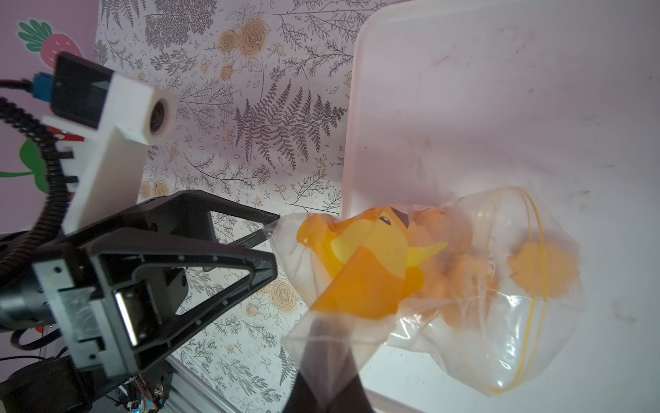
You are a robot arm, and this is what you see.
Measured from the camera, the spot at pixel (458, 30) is 8.5 inches away.
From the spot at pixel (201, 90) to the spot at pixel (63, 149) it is 10.2 inches.
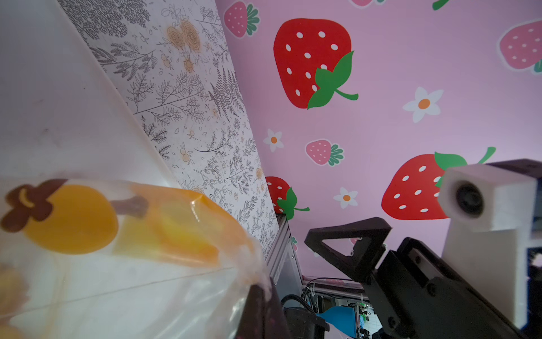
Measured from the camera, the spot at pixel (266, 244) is 19.4 inches away.
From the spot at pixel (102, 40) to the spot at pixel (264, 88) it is 13.6 inches.
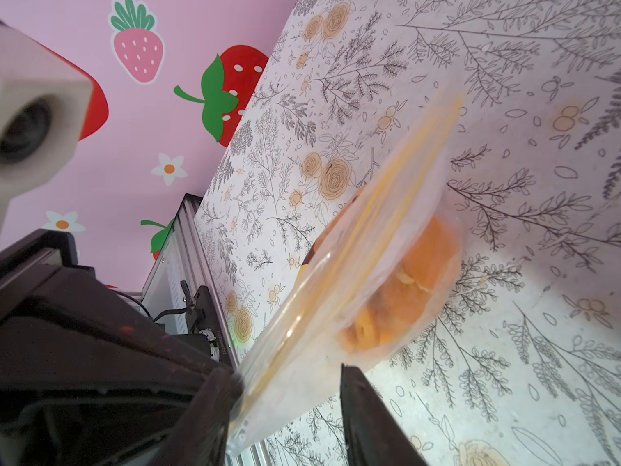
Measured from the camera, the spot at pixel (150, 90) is 16.3 inches away.
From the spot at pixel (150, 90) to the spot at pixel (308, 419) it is 18.8 inches.
